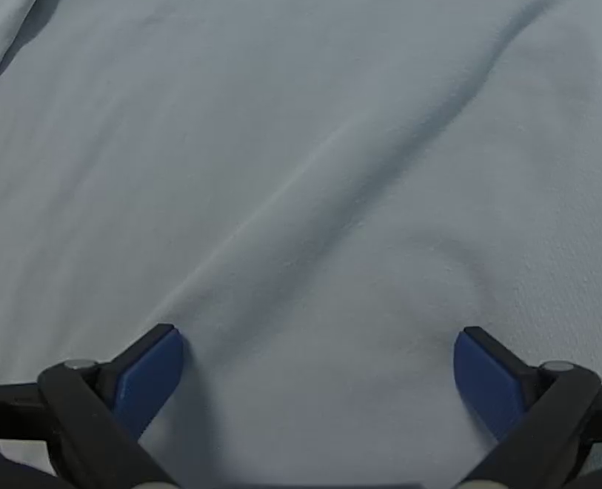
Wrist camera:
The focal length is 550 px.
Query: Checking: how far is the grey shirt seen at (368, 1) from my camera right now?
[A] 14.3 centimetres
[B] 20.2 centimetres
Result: B
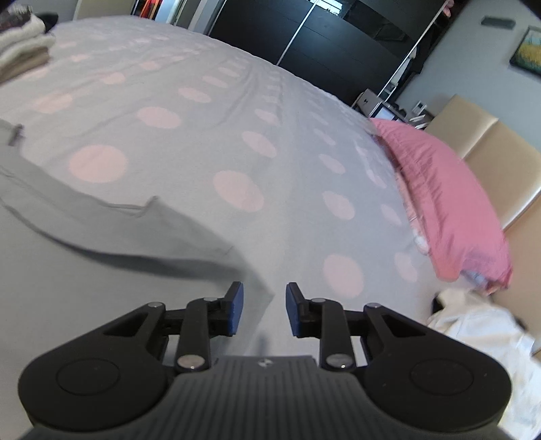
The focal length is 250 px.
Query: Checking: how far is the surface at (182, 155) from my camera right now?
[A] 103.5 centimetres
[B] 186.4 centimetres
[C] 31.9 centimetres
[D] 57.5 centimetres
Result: C
